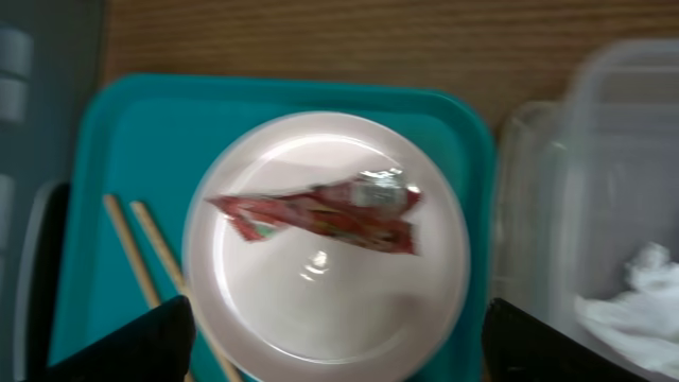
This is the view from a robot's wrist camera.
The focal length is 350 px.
[request] Estimate the gripper-frame move that brings the fingertips to the teal tray at (x=163, y=121).
A. left 13.7 cm, up 0.8 cm, forward 19.4 cm
B. right 13.7 cm, up 0.8 cm, forward 19.4 cm
[reply] A
